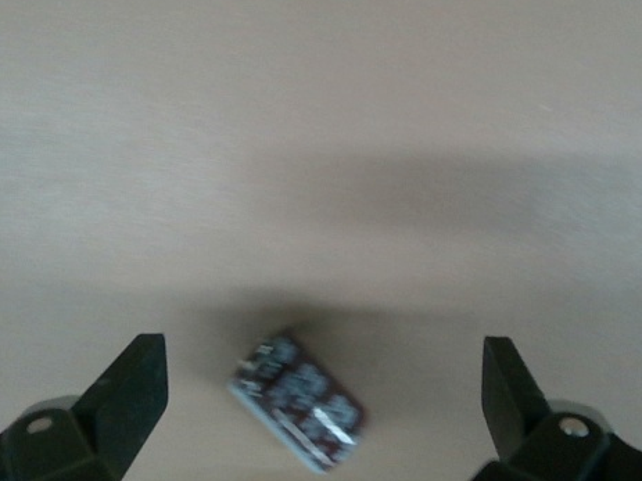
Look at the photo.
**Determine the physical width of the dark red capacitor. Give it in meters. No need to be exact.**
approximately 0.03 meters

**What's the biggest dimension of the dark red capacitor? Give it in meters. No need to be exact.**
approximately 0.05 meters

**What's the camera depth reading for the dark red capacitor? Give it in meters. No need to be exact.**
approximately 0.19 meters

